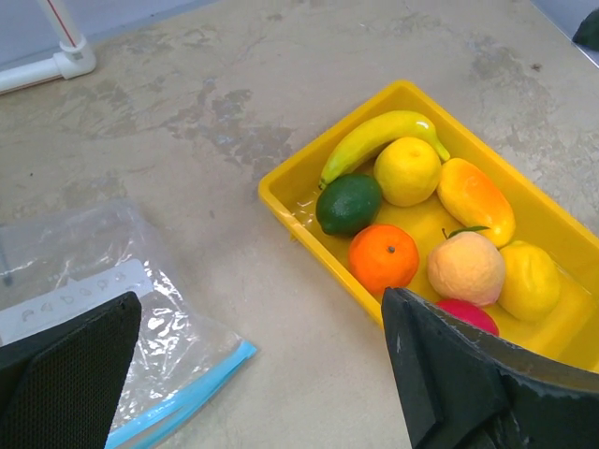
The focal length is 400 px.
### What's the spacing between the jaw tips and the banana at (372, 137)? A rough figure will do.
My estimate: 36 cm.

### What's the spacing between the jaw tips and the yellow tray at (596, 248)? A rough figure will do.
My estimate: 44 cm.

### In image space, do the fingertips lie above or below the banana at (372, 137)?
The fingertips appear below the banana at (372, 137) in the picture.

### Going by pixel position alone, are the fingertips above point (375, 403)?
Yes.

